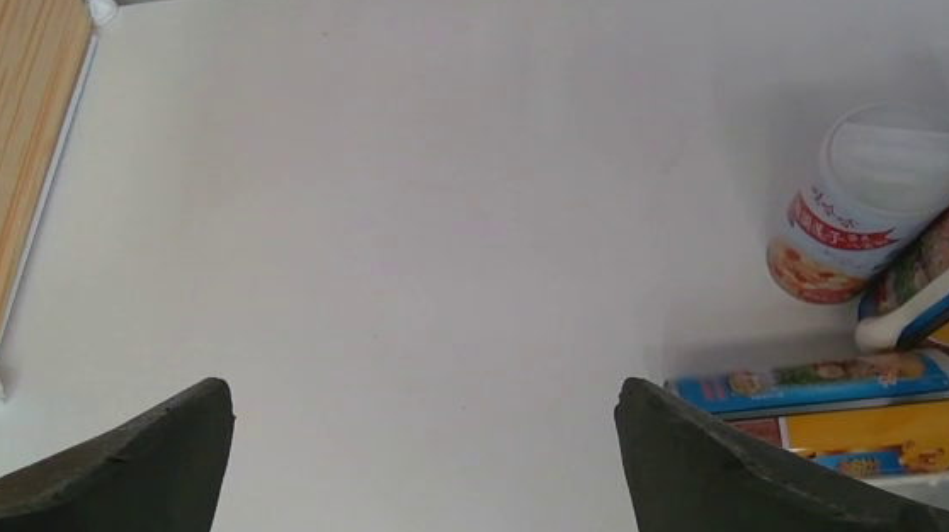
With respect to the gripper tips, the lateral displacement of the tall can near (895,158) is 23.1 centimeters to the right.
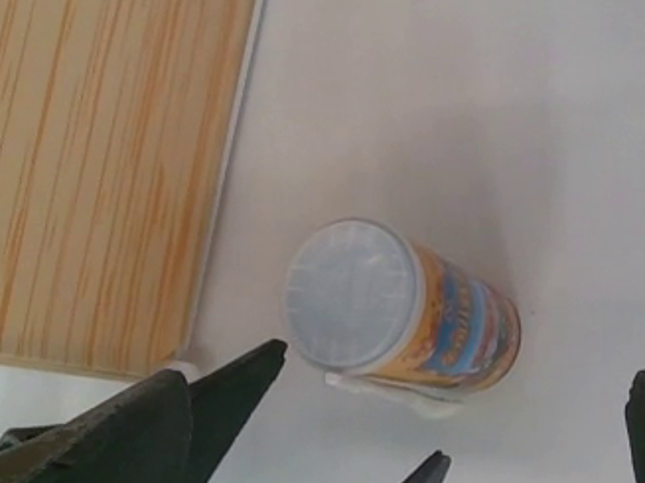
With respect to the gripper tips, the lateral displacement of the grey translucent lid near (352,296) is 2.4 centimeters to the left.
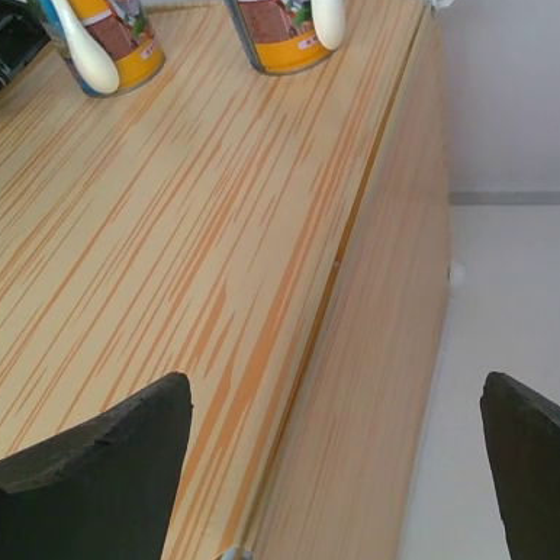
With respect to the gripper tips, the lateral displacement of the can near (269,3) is 3.9 centimeters to the left.
